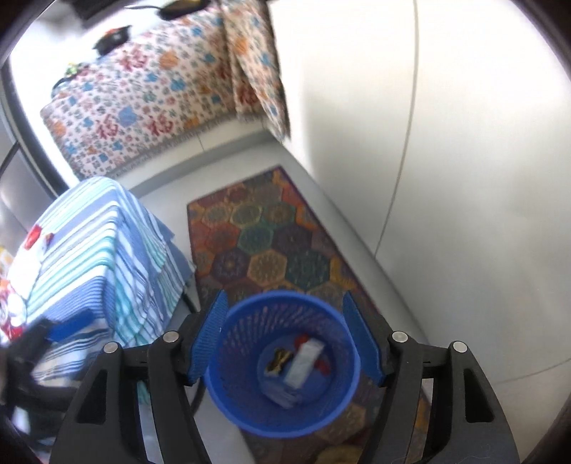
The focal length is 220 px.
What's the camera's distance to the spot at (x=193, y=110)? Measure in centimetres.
Somewhere near 79.8 centimetres.
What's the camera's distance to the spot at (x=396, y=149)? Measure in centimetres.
Somewhere near 30.1 centimetres.
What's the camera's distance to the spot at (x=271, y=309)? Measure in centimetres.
Somewhere near 39.7 centimetres.
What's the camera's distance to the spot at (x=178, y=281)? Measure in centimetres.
Somewhere near 53.8 centimetres.
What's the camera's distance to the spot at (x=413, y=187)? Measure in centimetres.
Somewhere near 30.2 centimetres.
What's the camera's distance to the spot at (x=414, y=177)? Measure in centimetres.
Somewhere near 29.2 centimetres.
